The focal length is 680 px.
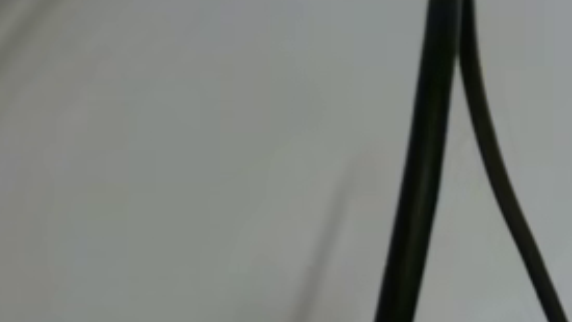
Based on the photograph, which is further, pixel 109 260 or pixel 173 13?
pixel 109 260

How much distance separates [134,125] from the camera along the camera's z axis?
0.219 meters

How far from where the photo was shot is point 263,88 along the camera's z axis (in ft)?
0.734

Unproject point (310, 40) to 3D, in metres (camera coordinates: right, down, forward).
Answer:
(0.009, -0.038, 0.220)

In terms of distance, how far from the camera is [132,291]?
24.5 cm

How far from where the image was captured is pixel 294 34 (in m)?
0.218

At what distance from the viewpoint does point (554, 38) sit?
0.243m

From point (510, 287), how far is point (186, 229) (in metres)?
0.151

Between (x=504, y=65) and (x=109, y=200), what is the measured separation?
0.476ft

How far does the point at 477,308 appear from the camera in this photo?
0.296m

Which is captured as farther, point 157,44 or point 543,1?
point 543,1

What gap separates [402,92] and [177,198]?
8.5 cm

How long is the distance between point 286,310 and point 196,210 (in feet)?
0.198

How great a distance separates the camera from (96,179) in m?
0.223

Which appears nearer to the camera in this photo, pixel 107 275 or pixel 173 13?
pixel 173 13

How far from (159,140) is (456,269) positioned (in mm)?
137

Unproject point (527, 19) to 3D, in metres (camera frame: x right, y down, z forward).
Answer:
(0.085, -0.049, 0.236)

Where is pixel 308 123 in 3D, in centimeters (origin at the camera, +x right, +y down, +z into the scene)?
(0.8, -1.2, 23.3)

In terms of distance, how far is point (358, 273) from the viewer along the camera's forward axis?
0.881 feet

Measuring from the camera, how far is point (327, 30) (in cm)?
22.0
